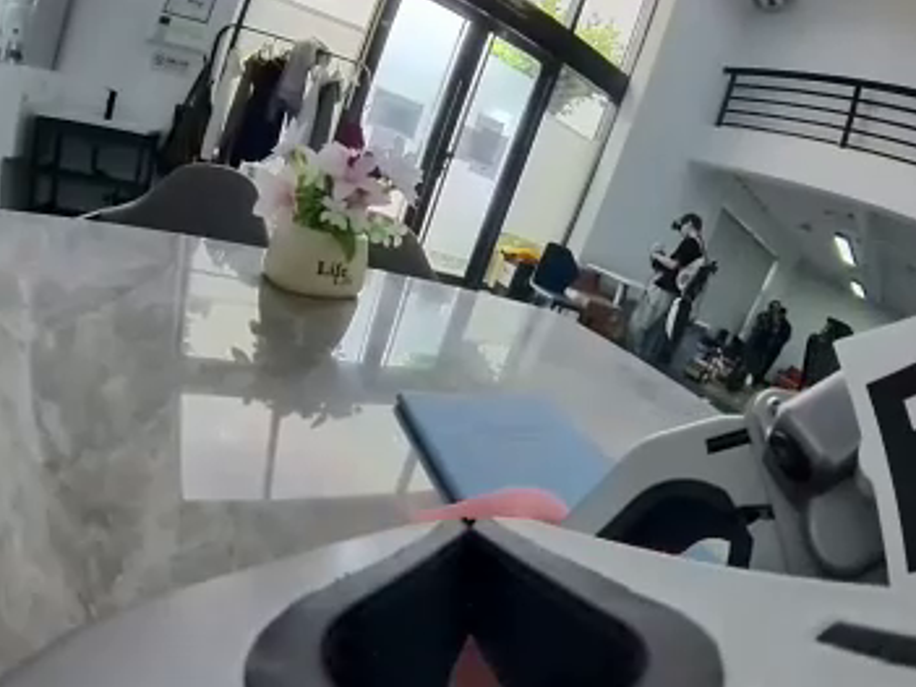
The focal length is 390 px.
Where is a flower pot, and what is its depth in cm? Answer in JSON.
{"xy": [304, 259], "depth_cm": 42.5}
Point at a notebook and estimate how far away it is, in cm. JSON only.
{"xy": [476, 440], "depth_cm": 27.1}
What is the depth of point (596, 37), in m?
3.282
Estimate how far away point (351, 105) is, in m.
2.649
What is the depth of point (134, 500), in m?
0.138
